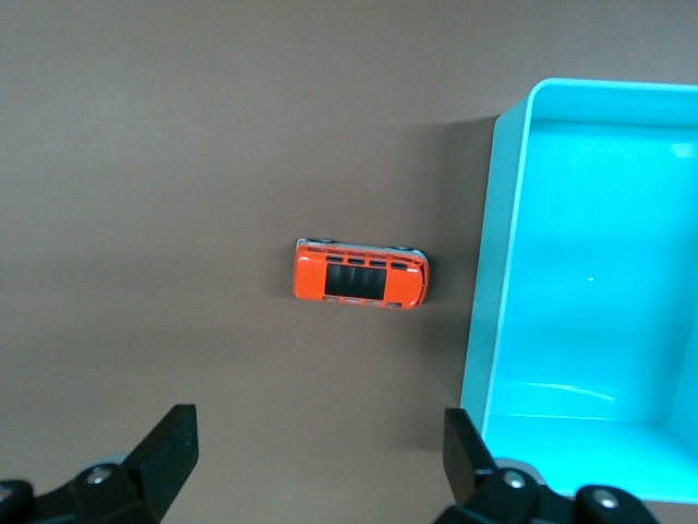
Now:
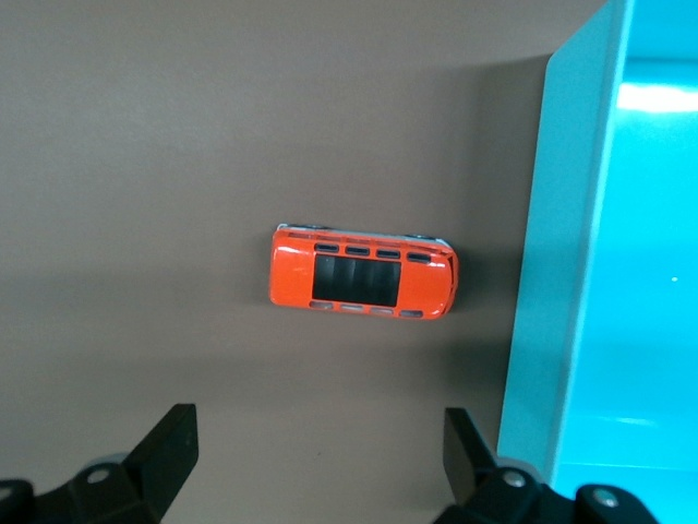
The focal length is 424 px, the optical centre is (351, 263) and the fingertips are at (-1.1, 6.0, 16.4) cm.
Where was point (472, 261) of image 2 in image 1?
[441, 264]
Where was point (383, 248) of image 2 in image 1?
[374, 259]
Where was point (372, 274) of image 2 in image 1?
[366, 277]
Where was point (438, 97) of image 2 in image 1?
[416, 146]
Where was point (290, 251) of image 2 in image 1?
[309, 261]
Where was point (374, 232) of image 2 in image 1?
[368, 245]
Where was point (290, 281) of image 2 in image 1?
[308, 281]
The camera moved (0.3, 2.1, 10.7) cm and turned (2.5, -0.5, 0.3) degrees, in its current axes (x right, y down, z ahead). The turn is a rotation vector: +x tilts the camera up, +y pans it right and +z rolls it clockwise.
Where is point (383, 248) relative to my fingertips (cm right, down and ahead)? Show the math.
In image 1: (374, 259)
Lens distortion: small
With the camera's turn undone = (374, 259) rotated by (-2.5, 0.5, -0.3) degrees = (378, 277)
Disparity in y = 277 - 248 = 29 px
Pixels from centre = 277 - 263 = 14 px
Depth = (focal length * move down - pixels from centre * move ahead) / disparity = (424 * 2.1 - 14 * 10.7) / 29 = (890.4 - 149.8) / 29 = 740.6 / 29 = 25.5 cm
Right of the camera = (x - centre x) * depth / focal length = (383 - 351) * 25.5 / 424 = 1.9 cm
Down from the camera = (y - centre y) * depth / focal length = (248 - 263) * 25.5 / 424 = -0.9 cm
Offset = (right, down, depth) - fingertips = (1.9, -0.9, 25.5) - (-1.1, 6.0, 16.4) = (3.0, -6.9, 9.1) cm
Between the fingers? no
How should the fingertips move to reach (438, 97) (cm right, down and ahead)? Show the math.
In image 1: (416, 146)
Lens distortion: small
With the camera's turn undone = (416, 146) rotated by (-2.5, 0.5, -0.3) degrees = (418, 165)
Disparity in y = 165 - 97 = 68 px
Pixels from centre = 165 - 263 = -98 px
Depth = (focal length * move down - pixels from centre * move ahead) / disparity = (424 * 2.1 - (-98) * 10.7) / 68 = (890.4 - (-1048.6)) / 68 = 1939 / 68 = 28.5 cm
Right of the camera = (x - centre x) * depth / focal length = (438 - 351) * 28.5 / 424 = 5.8 cm
Down from the camera = (y - centre y) * depth / focal length = (97 - 263) * 28.5 / 424 = -11.2 cm
Offset = (right, down, depth) - fingertips = (5.8, -11.2, 28.5) - (-1.1, 6.0, 16.4) = (6.9, -17.2, 12.1) cm
Between the fingers? no
